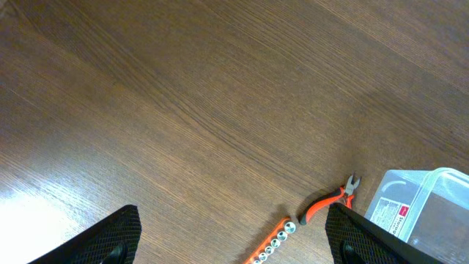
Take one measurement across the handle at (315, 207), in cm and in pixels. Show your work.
True size ≈ 8.0 cm
Edge pixels: (300, 219), (343, 187)
Size in pixels = √((343 - 300)² + (219 - 187)²) = 54 px
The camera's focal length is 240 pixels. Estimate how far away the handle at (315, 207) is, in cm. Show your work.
Depth = focal length × true size / size in pixels = 240 × 8.0 / 54 = 35.6 cm
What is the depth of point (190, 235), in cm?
35.4
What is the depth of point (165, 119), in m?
0.365
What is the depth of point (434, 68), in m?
0.384
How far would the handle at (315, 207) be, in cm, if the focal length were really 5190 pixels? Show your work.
Depth = focal length × true size / size in pixels = 5190 × 8.0 / 54 = 768.9 cm
